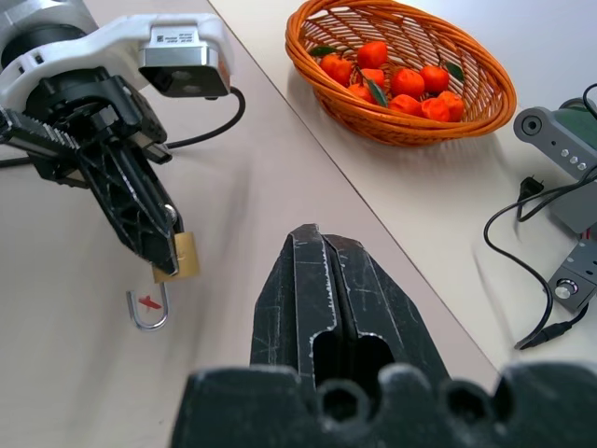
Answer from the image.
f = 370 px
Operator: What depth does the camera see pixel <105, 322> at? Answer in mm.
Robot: 240 millimetres
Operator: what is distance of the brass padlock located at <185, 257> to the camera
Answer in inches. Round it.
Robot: 7 inches
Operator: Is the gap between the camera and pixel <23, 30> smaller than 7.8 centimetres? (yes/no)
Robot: no
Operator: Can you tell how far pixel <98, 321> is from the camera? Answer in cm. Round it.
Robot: 24 centimetres
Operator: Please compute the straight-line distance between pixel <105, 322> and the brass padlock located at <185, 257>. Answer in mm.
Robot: 99 millimetres
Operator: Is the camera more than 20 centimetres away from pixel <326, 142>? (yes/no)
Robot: yes
